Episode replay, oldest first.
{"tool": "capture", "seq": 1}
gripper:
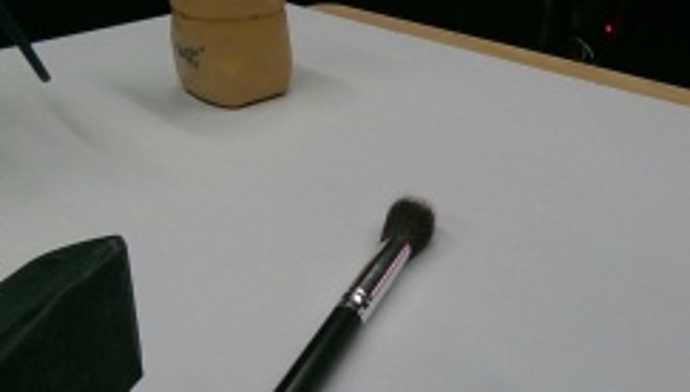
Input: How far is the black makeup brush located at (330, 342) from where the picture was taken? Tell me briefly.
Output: The depth is 7.9 in.
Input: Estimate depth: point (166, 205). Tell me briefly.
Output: It's about 11.9 in away.
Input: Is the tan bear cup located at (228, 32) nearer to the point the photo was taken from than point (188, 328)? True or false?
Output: False.
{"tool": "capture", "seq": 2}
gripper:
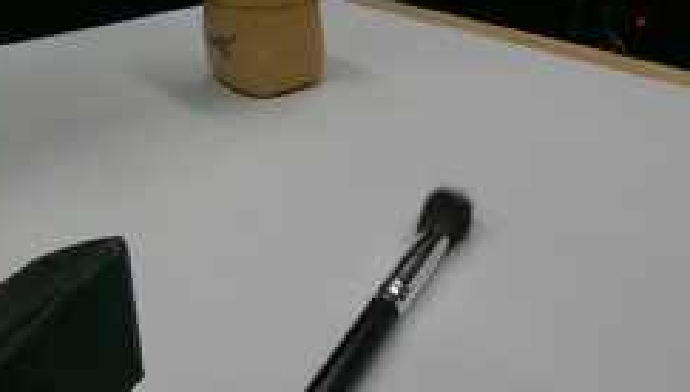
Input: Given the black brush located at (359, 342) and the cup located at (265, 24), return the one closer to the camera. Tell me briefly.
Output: It's the black brush.
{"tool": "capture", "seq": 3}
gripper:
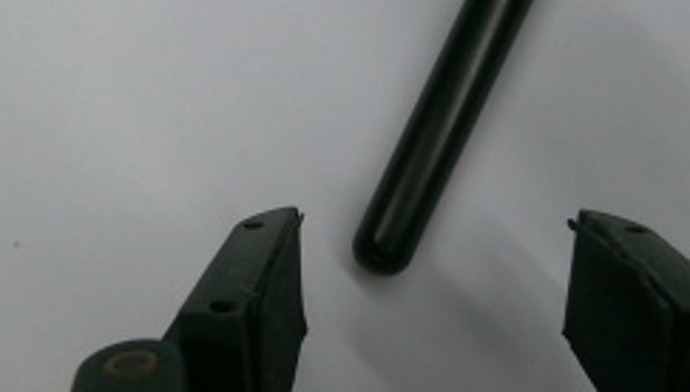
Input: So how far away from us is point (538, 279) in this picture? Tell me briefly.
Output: About 4.7 in.
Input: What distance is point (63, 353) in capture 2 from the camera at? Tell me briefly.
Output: It's 2.9 in away.
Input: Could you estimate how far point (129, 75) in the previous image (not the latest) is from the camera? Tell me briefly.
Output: The depth is 17.8 in.
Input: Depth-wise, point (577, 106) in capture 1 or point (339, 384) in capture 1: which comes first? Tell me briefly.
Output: Point (339, 384) in capture 1, it seems.
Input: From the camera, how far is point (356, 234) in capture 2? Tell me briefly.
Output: About 10.4 in from the camera.
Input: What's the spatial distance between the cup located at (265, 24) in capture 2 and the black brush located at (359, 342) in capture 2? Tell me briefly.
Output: I get 9.9 in.
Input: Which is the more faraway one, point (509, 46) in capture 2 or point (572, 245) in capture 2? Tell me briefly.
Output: I'd go with point (509, 46) in capture 2.
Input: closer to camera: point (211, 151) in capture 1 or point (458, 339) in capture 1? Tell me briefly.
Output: point (458, 339) in capture 1
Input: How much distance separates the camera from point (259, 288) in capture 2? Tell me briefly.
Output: I'd say 9.3 in.
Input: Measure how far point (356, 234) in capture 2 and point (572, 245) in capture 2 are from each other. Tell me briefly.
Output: Roughly 3.6 in.
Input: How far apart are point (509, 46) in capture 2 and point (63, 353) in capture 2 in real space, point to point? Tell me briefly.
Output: Close to 18.3 in.
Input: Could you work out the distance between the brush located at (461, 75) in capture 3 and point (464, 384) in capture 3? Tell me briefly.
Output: Estimated: 2.4 in.
